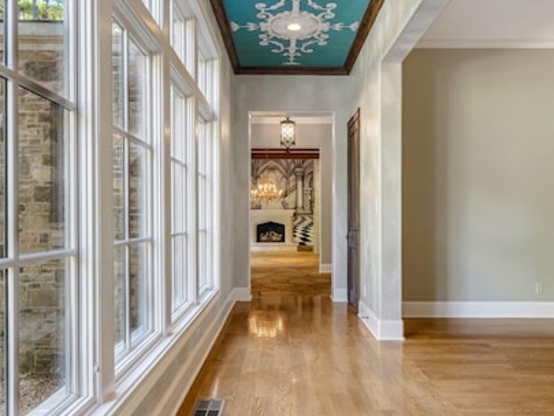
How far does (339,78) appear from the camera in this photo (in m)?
6.05

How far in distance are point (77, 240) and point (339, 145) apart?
4.89 m

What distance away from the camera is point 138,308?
2.31 metres

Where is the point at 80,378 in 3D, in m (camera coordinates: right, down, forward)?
(-0.69, 0.59, 1.56)

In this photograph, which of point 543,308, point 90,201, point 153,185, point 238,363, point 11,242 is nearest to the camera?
point 11,242

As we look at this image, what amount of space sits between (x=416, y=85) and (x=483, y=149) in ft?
3.36

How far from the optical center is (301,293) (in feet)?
22.2

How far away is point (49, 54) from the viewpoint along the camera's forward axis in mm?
1436

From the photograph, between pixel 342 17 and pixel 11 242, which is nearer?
pixel 11 242

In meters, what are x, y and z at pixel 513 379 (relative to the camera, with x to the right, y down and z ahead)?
(1.64, 1.20, 3.18)

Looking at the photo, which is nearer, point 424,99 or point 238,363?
point 238,363

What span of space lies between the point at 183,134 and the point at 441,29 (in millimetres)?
3064

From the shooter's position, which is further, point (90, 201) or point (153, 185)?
point (153, 185)

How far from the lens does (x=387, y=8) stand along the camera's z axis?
3889 mm

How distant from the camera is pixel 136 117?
2.30 metres

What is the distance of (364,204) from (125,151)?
11.0 ft

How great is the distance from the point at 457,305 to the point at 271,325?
6.84 feet

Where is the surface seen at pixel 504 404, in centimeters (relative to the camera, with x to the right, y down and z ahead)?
(137, 119, 276)

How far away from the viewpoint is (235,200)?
19.7ft

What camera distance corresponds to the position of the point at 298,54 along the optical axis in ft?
17.9

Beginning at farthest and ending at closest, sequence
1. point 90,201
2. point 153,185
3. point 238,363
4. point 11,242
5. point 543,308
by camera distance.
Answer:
1. point 543,308
2. point 238,363
3. point 153,185
4. point 90,201
5. point 11,242

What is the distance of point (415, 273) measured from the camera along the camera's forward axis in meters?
5.08

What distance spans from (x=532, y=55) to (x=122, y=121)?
15.8 ft
